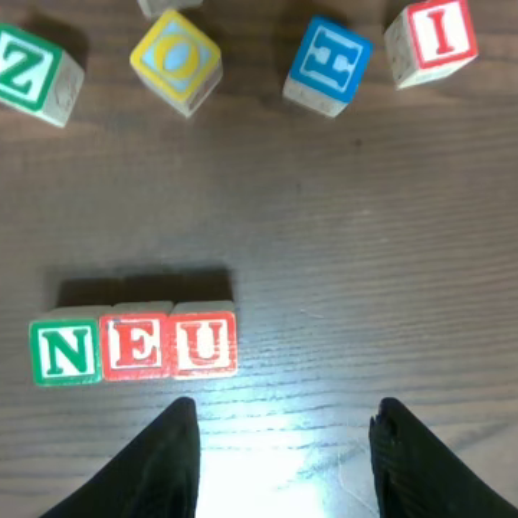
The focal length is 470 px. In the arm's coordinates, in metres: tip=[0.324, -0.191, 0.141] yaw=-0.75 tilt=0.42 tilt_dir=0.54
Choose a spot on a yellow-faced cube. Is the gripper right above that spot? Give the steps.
Yellow-faced cube: pixel (177, 65)
Going straight down, the gripper lands at: (242, 307)
Gap right in the image ≈ -0.031 m
Gap up in the image ≈ 0.111 m
Image right, in the arm's axes = (cos(yaw), sin(yaw)) = (cos(-0.75), sin(-0.75)) = (0.732, -0.682)
Image up, in the arm's axes = (-sin(yaw), cos(yaw)) = (0.682, 0.732)
Move = gap right × image right + gap up × image up = -0.031 × (0.732, -0.682) + 0.111 × (0.682, 0.732) = (0.053, 0.102) m
New position = tip + move = (0.324, -0.191) + (0.053, 0.102) = (0.377, -0.089) m
Distance to move = √(0.053² + 0.102²) = 0.115 m
Lined up (within 0.02 m)? 0.115 ≥ 0.02, so no
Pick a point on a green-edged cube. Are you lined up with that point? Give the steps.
Green-edged cube: pixel (65, 330)
Going straight down, the gripper lands at: (242, 307)
Gap right in the image ≈ -0.079 m
Gap up in the image ≈ -0.006 m
Image right, in the arm's axes = (cos(yaw), sin(yaw)) = (cos(-0.75), sin(-0.75)) = (0.732, -0.682)
Image up, in the arm's axes = (-sin(yaw), cos(yaw)) = (0.682, 0.732)
Move = gap right × image right + gap up × image up = -0.079 × (0.732, -0.682) + (-0.006) × (0.682, 0.732) = (-0.062, 0.049) m
New position = tip + move = (0.324, -0.191) + (-0.062, 0.049) = (0.262, -0.142) m
Distance to move = √((-0.062)² + 0.049²) = 0.079 m
Lined up (within 0.02 m)? 0.079 ≥ 0.02, so no
